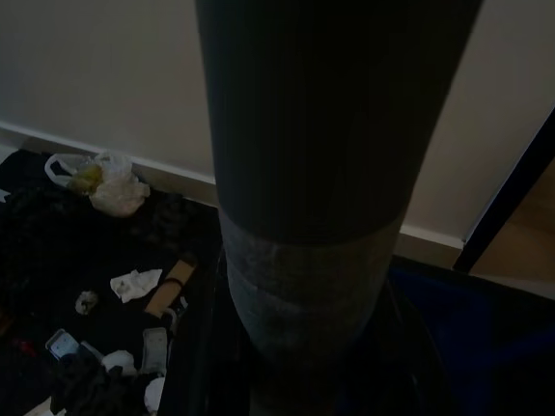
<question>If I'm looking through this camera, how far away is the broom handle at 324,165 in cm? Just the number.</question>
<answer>4.9</answer>
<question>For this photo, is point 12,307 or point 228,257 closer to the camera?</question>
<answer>point 228,257</answer>
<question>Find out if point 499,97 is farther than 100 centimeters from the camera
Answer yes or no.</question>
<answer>No.</answer>
